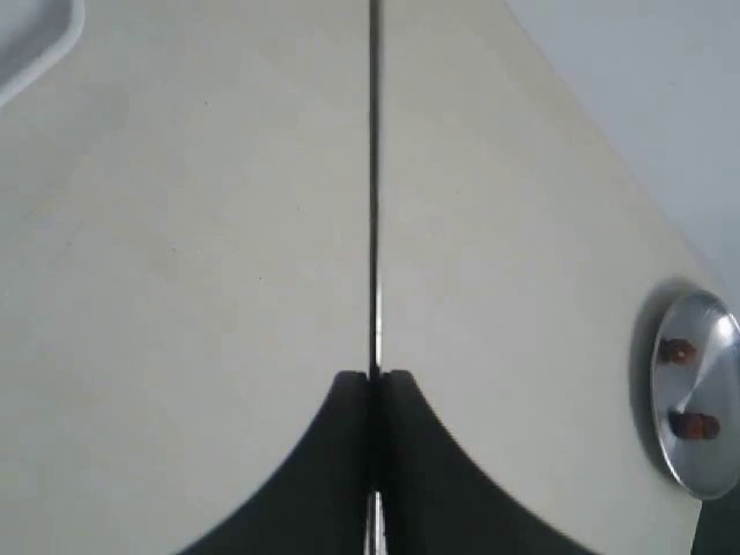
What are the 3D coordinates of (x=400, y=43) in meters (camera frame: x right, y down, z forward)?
(0.023, -0.149, 0.401)

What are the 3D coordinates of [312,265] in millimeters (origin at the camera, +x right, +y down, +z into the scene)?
(-33, 6, 341)

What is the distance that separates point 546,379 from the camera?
0.450 metres

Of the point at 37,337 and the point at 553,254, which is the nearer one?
the point at 37,337

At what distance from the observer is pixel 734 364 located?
0.588 metres

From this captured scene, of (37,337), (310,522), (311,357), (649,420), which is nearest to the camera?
(310,522)

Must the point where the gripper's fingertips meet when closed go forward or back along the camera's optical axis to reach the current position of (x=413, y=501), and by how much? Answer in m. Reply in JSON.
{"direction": "back", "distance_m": 0.049}

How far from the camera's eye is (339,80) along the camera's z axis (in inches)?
14.48

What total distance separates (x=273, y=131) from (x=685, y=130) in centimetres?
34.6

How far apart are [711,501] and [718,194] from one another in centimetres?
31.2

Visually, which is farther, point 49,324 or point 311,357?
point 311,357

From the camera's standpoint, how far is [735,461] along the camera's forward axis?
56.5 cm

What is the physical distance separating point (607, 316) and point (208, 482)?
0.365m

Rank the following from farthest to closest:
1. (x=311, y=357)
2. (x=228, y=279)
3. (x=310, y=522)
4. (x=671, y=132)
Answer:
(x=671, y=132) > (x=311, y=357) > (x=228, y=279) > (x=310, y=522)

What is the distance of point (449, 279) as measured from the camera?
40.2cm

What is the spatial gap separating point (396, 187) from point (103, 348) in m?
0.204

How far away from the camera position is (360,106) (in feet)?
1.228

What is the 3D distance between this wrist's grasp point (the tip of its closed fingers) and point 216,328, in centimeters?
20.2

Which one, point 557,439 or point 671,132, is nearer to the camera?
point 557,439

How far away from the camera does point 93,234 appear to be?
275mm

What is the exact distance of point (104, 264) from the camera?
10.89 inches

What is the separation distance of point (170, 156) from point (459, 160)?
8.28 inches

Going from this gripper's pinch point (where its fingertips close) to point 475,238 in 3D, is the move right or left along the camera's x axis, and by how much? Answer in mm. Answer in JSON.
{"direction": "right", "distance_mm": 78}

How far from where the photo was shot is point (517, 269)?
444mm

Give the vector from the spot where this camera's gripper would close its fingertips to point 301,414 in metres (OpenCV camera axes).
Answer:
(-0.040, 0.057, 0.207)

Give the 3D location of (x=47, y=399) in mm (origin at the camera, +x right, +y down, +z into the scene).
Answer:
(-143, 64, 258)
